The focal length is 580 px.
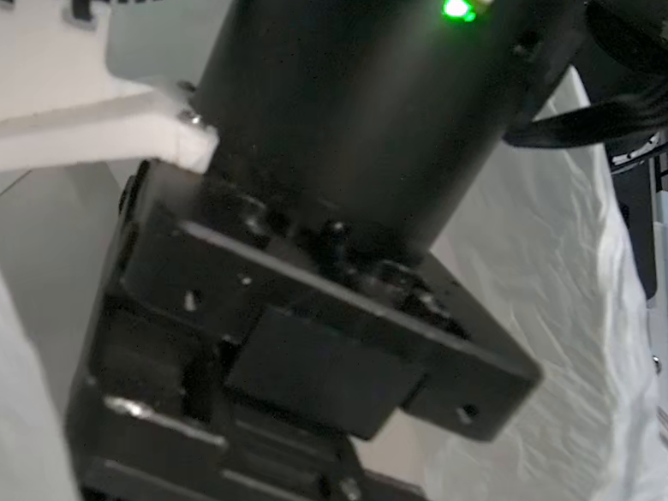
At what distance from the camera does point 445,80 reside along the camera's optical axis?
9.5cm

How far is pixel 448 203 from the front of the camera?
106mm

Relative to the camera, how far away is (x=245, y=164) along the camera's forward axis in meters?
0.097

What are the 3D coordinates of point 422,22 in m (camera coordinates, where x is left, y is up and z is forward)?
(-0.011, 0.030, 0.091)

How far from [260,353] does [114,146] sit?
0.041m

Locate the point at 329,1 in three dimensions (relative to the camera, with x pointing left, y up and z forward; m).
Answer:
(0.002, 0.034, 0.091)

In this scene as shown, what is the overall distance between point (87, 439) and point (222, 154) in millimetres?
50

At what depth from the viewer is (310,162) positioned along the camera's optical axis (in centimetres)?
9.6

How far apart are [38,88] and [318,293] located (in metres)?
0.060

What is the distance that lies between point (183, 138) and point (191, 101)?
1.2cm

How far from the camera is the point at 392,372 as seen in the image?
0.291 feet

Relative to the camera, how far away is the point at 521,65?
0.100 meters

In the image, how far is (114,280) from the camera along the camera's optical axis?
0.079m

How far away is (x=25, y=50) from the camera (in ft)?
0.299

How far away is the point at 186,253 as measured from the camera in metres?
0.075

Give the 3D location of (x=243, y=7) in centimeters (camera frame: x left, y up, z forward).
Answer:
(1.6, 3.8, 10.0)

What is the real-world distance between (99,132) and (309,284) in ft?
0.142
